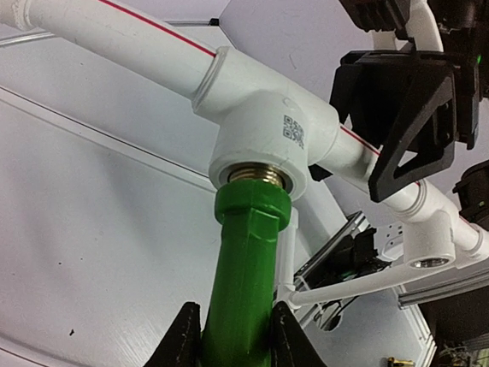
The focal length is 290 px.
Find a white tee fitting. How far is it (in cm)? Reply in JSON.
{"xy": [265, 130], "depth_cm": 10.1}
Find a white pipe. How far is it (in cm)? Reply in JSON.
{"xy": [119, 32], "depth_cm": 9.6}
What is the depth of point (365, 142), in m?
0.136
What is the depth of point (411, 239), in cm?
17.0
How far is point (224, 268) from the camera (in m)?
0.088
